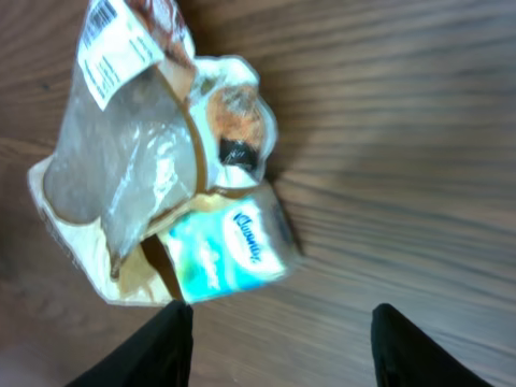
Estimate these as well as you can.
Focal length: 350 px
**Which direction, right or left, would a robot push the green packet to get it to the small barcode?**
Left.

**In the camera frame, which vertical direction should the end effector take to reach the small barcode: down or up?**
Up.

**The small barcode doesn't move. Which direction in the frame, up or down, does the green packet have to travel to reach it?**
Up.

